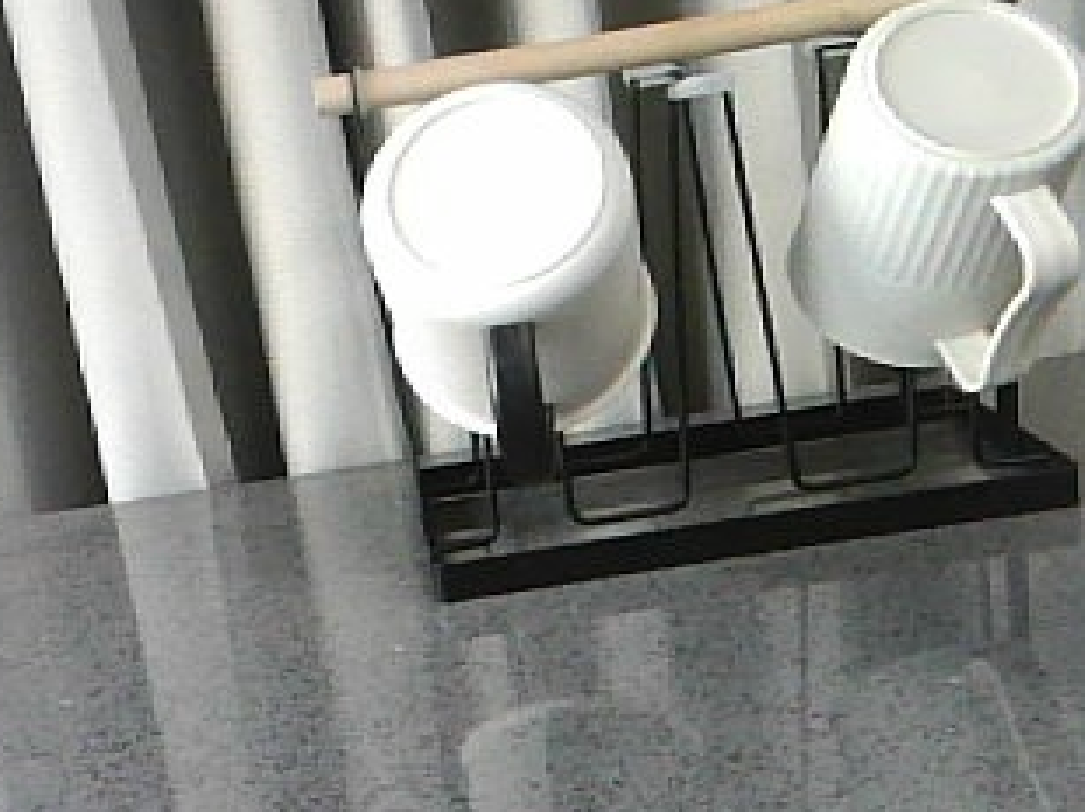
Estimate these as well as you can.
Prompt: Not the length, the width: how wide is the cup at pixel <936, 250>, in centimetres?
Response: Approximately 8 cm.

